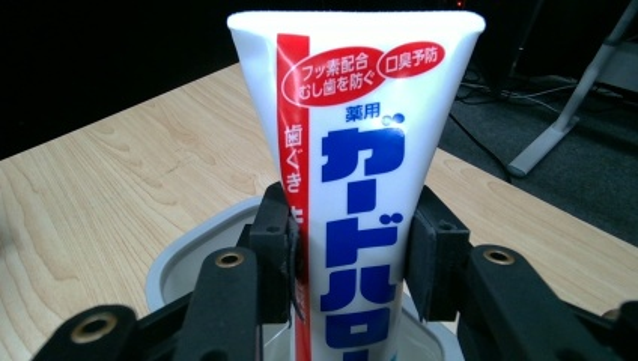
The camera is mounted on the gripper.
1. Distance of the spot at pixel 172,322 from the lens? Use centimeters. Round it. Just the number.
6
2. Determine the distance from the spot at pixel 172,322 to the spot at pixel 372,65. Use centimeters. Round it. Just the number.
6
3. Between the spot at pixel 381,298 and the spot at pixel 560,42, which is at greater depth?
spot at pixel 560,42
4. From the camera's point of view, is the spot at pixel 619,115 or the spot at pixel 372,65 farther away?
spot at pixel 619,115
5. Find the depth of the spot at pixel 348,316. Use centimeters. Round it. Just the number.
9
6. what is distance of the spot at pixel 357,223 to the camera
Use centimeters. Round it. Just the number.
8
